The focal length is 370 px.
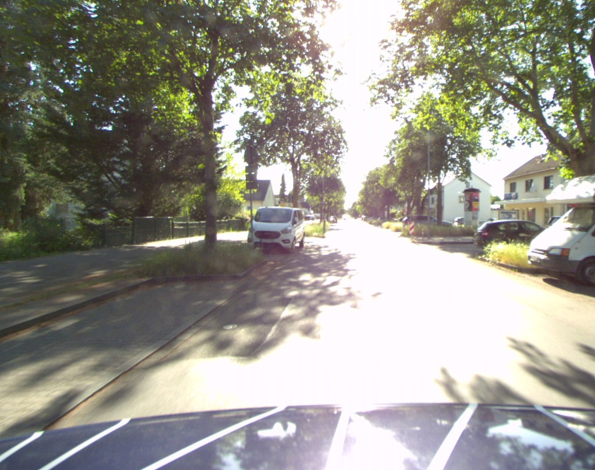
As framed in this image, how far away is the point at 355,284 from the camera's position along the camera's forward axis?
895 cm

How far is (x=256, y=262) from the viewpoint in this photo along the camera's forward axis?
11.7m

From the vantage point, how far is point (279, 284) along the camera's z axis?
953cm

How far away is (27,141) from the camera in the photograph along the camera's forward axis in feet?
55.7

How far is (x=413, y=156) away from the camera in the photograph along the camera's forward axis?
28263mm

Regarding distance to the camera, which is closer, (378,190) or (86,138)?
(86,138)

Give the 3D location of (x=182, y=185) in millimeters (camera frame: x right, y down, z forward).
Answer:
(-6136, -2819, 21748)

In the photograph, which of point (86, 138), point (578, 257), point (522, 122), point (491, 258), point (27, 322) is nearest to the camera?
point (27, 322)

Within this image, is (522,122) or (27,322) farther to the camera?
(522,122)

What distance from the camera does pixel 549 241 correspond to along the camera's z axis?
27.9ft

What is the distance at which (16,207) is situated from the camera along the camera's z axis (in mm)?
19505

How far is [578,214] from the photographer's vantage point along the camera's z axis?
28.4 feet

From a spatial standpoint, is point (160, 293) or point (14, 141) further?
point (14, 141)

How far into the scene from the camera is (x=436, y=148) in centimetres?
2626

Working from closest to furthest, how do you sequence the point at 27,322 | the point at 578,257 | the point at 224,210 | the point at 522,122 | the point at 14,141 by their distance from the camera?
the point at 27,322
the point at 578,257
the point at 522,122
the point at 14,141
the point at 224,210

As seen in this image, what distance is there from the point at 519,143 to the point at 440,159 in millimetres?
16133

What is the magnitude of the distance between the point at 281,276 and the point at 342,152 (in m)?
17.0

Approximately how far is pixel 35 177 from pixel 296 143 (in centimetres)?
1539

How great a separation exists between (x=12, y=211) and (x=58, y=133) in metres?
4.48

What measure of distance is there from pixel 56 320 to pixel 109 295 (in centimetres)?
155

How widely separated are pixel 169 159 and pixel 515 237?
15562mm

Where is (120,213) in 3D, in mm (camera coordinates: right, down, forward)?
(-7434, -985, 17365)

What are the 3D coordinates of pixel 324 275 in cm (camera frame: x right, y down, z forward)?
(85, 113, 1049)
